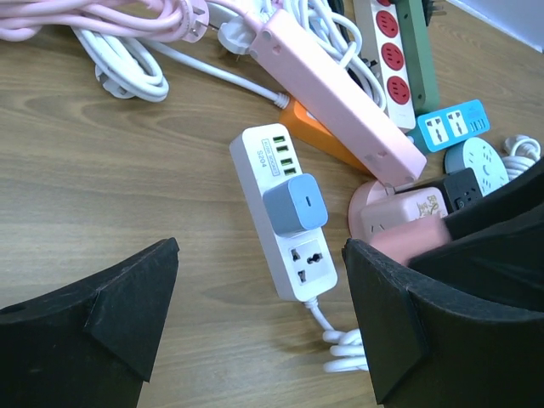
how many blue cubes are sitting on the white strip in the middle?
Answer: just one
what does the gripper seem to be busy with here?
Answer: handling power strips and plugs
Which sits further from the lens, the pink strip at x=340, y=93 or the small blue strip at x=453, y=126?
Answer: The small blue strip.
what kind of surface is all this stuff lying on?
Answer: it's all on a brown wood-grain surface.
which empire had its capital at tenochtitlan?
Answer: the aztec empire had its capital at tenochtitlan.
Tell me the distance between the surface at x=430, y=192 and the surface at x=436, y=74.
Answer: About 293mm.
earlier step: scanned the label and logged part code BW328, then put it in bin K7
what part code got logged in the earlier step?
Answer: BW328
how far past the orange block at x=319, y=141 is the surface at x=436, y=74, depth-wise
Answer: About 149mm.
